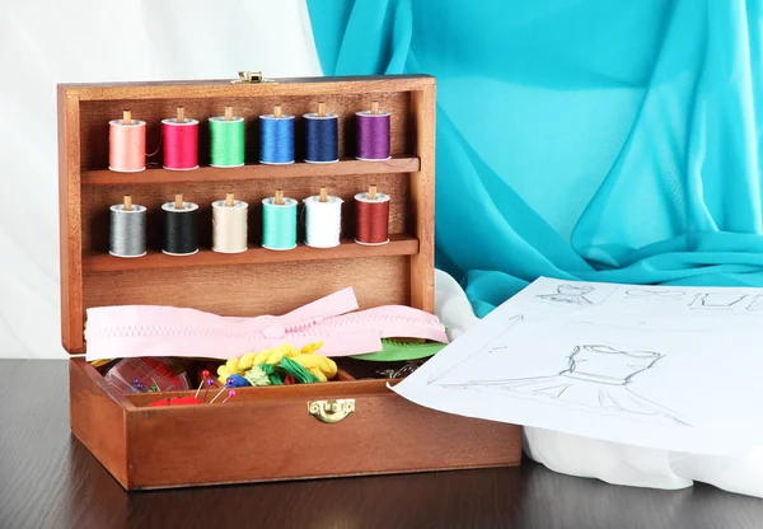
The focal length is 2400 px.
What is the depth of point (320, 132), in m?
1.577
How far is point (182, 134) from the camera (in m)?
1.549
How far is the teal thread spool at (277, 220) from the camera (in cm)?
157.8
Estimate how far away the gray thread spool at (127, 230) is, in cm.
154.5
